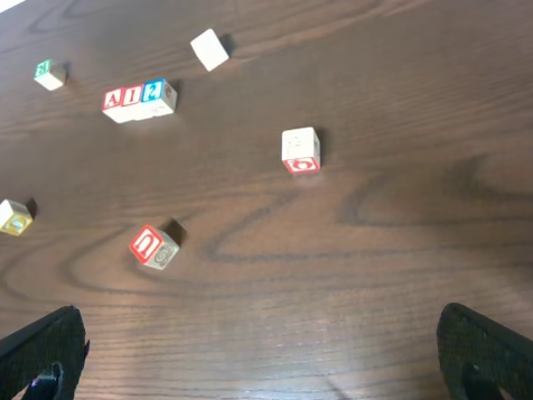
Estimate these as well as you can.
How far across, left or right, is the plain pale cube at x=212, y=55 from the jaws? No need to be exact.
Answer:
55 mm left
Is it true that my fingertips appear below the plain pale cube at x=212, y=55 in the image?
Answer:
Yes
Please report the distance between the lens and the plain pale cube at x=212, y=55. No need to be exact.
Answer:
Roughly 435 mm
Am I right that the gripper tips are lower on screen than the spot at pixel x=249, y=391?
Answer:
No
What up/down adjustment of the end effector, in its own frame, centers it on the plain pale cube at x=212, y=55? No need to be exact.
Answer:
48 mm up
